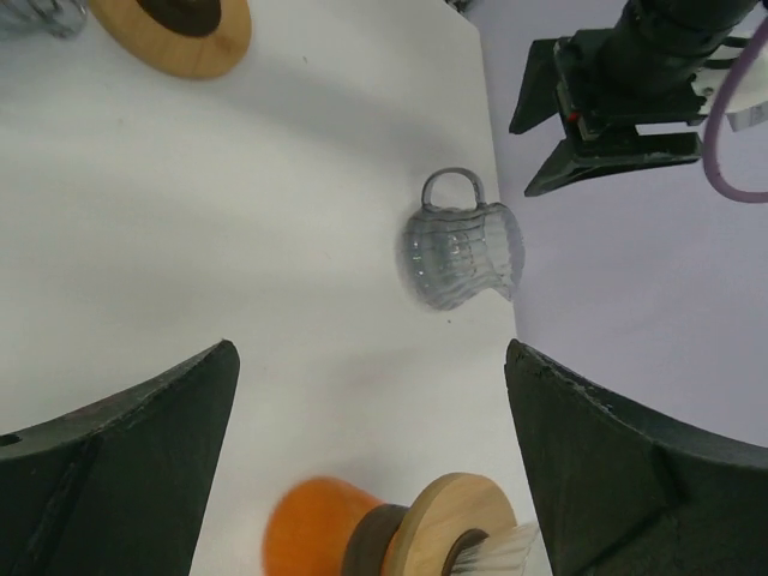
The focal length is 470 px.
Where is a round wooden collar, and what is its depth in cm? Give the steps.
Position in the image: (187, 39)
Edge pixels: (115, 39), (250, 39)
Size in the image = 250 - 115 = 135 px
Physical size ≈ 10.0 cm
Depth = focal length · physical size / size in the image = 470 · 10.0 / 135 = 34.8 cm
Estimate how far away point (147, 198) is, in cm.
29.9
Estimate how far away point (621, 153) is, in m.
0.315
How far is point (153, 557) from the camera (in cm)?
9.3
